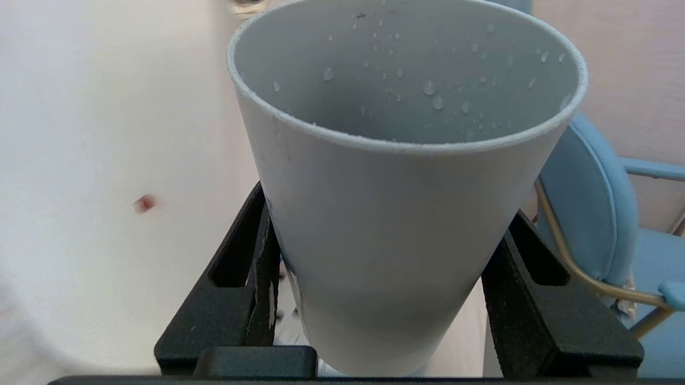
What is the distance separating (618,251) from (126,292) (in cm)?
66.6

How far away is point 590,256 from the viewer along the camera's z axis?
0.590 meters

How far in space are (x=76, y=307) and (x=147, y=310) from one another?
0.179 feet

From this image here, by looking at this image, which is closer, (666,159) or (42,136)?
(42,136)

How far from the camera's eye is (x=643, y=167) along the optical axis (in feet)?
3.196

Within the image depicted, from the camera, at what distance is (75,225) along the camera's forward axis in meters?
0.190

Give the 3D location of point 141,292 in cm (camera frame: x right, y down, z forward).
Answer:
(-12.6, 5.8, 21.4)

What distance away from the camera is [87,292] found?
219mm

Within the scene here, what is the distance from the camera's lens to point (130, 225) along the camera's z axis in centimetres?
19.0

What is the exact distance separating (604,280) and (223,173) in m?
0.660

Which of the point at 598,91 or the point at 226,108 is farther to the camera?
the point at 598,91

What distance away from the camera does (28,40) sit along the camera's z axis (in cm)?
14.1

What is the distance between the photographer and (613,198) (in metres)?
0.536

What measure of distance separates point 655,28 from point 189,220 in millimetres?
1181

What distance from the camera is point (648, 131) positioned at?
38.93 inches

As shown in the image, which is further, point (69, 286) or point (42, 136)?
point (69, 286)

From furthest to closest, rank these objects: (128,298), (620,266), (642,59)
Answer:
(642,59), (620,266), (128,298)

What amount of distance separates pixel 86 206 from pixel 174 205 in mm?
44

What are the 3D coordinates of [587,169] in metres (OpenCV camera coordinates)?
(0.402, -0.047, 0.571)

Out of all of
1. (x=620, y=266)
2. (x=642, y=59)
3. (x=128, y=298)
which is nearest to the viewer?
(x=128, y=298)

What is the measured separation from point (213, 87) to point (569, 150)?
65.1 centimetres

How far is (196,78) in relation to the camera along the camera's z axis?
167 mm

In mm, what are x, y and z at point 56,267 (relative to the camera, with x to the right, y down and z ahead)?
(-178, 43, 214)
